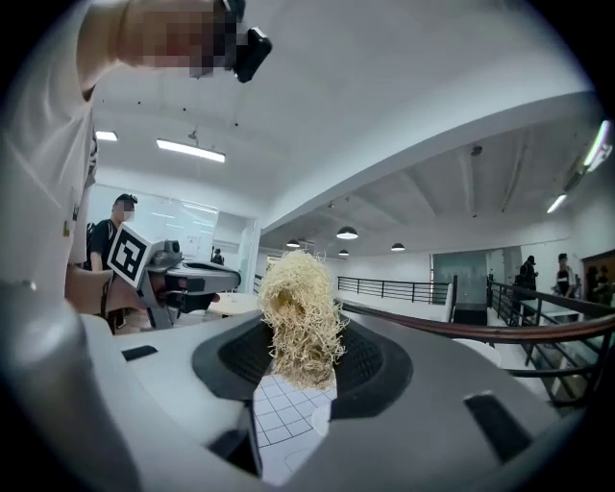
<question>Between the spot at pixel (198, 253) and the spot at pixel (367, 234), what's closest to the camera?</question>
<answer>The spot at pixel (198, 253)</answer>
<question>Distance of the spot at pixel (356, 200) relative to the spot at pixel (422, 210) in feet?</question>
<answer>8.9 feet</answer>
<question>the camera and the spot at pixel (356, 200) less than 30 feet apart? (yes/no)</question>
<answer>Yes</answer>
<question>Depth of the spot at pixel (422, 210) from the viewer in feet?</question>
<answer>15.0 feet</answer>
